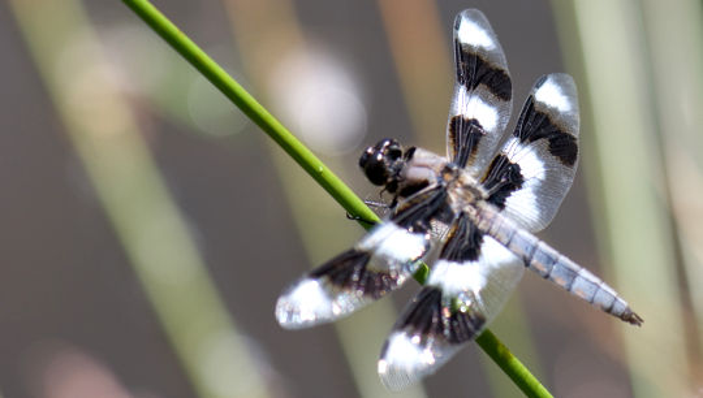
Q: Need depth of the dragonfly at column 460, row 217 from the camera. Use mm. No need to be exact.
A: About 218 millimetres.
